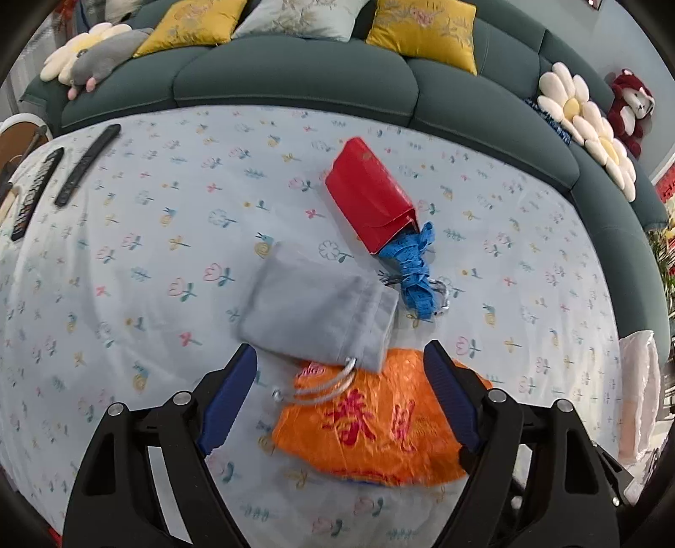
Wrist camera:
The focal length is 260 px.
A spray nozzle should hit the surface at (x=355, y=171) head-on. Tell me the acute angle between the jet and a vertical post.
57 deg
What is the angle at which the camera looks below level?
62 deg
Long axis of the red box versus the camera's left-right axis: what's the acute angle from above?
64 deg
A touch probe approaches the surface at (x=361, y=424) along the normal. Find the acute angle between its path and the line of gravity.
4 deg
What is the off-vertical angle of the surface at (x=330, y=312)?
65 deg
